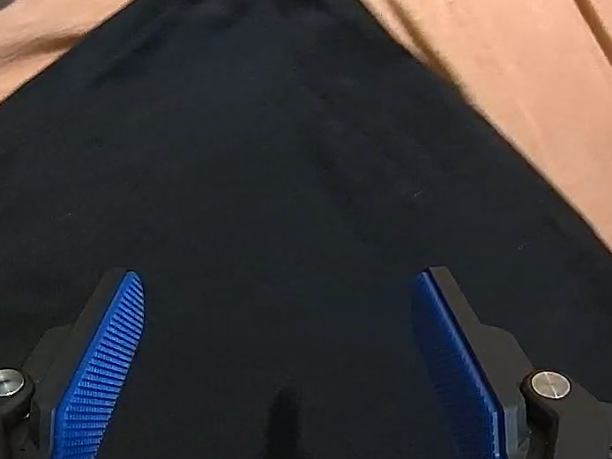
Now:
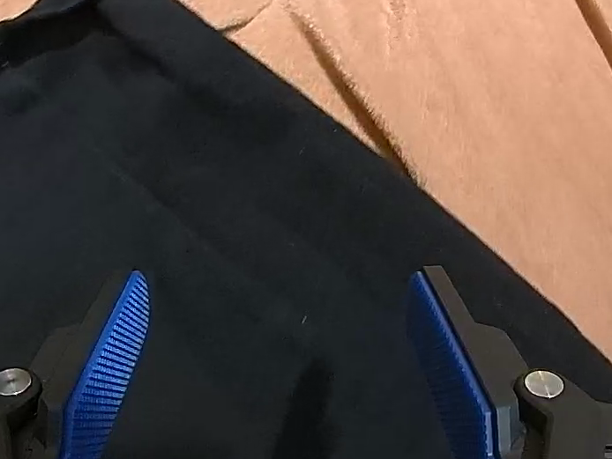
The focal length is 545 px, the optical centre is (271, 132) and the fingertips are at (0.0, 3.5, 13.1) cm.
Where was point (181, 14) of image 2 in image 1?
out of view
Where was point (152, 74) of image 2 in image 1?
[312, 11]
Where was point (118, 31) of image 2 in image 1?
out of view
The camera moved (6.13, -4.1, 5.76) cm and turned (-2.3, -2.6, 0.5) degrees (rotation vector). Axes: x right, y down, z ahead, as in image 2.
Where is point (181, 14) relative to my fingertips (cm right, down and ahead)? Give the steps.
Same point in image 1: out of view, so can't triangulate
Depth ≈ 18.1 cm
Right of the camera = (x − centre x) × depth ÷ focal length = (181 − 271) × 18.1 ÷ 545 = -3.0 cm
Down from the camera = (y − centre y) × depth ÷ focal length = (14 − 132) × 18.1 ÷ 545 = -3.9 cm
Offset = (right, down, depth) − fingertips = (-3.0, -3.9, 18.1) − (0.0, 3.5, 13.1) = (-3.0, -7.4, 5.0) cm
Is that point where the fingertips would close? no
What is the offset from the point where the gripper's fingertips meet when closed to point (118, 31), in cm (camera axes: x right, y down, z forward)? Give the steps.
Same point in image 1: out of view, so can't triangulate
Depth ≈ 17.6 cm
Right of the camera ≈ -5.1 cm
Down from the camera ≈ -3.4 cm
Offset = (right, down, depth) − fingertips = (-5.1, -3.4, 17.6) − (0.0, 3.5, 13.1) = (-5.1, -6.9, 4.5) cm
Is that point where the fingertips would close? no
